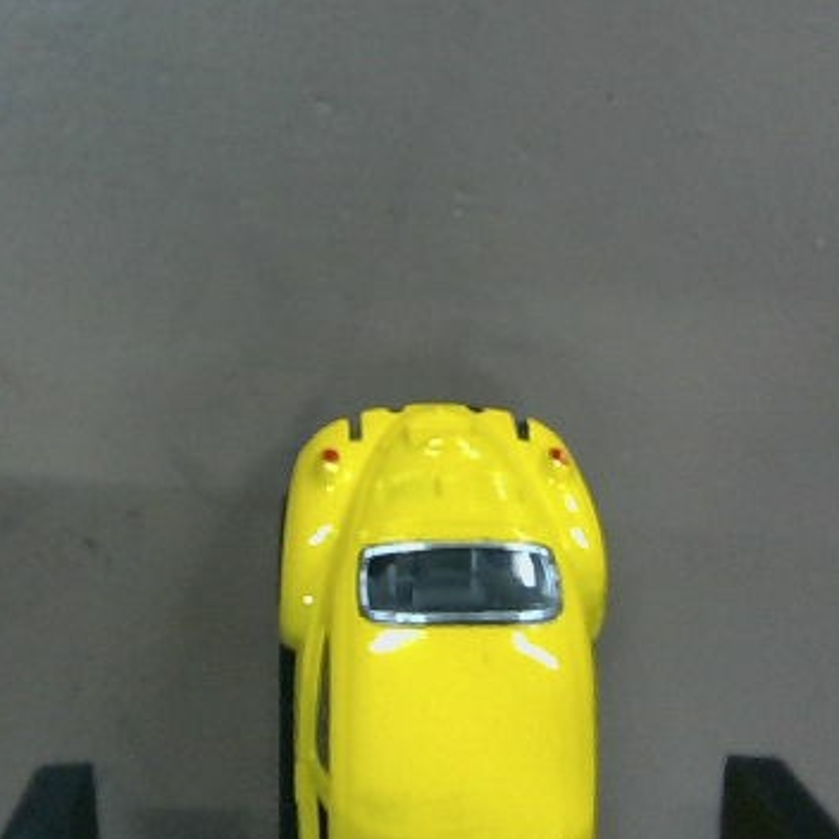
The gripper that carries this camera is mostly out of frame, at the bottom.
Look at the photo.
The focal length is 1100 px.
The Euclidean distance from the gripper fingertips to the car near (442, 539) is 1.6 in.
